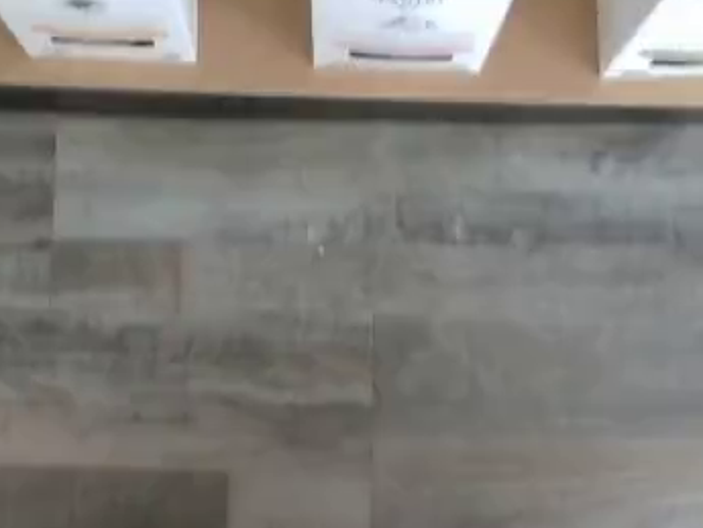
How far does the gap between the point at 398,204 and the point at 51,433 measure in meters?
0.314

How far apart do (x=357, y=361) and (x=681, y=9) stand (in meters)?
0.344

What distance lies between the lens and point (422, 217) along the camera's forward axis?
94.2cm

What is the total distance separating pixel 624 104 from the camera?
0.891 metres

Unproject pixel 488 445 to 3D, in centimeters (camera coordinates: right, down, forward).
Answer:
(10.2, 13.5, 91.4)

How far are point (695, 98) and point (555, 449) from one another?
10.66 inches

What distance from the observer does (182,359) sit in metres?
0.920

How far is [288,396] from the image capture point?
3.007 ft

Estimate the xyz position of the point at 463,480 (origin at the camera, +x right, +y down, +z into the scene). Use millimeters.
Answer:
(84, 161, 909)

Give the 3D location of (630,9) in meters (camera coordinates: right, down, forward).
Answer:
(0.175, -0.159, 0.792)

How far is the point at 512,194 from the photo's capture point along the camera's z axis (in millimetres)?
946

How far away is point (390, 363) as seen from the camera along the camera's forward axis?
3.025 ft

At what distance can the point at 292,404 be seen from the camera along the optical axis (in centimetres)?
91.6

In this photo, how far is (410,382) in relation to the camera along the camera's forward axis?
36.23 inches

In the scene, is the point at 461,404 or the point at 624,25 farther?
the point at 461,404

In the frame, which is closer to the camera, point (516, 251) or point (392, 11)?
point (392, 11)

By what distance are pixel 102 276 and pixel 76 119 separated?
124mm

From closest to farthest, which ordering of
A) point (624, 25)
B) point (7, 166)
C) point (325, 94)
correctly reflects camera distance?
point (624, 25), point (325, 94), point (7, 166)

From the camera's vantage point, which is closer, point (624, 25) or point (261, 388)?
point (624, 25)

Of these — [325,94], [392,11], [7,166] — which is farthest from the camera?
[7,166]

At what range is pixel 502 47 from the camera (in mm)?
888

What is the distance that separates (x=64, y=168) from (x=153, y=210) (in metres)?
0.077
